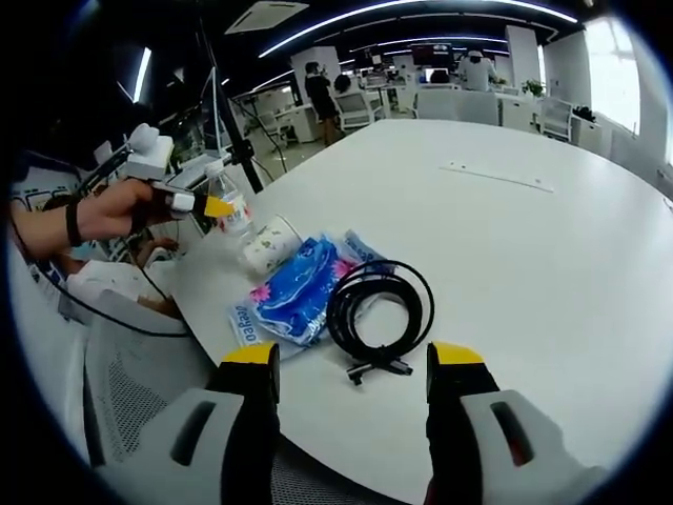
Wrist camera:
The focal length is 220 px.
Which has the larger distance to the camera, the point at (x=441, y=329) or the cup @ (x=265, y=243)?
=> The cup @ (x=265, y=243)
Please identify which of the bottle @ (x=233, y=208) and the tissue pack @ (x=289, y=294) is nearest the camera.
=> The tissue pack
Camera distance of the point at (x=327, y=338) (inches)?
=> 9.0 inches
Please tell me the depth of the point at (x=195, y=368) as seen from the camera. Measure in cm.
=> 21.7 centimeters
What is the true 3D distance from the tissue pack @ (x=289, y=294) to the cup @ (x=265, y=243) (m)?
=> 0.096 meters
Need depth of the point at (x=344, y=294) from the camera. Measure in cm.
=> 24.4 centimeters
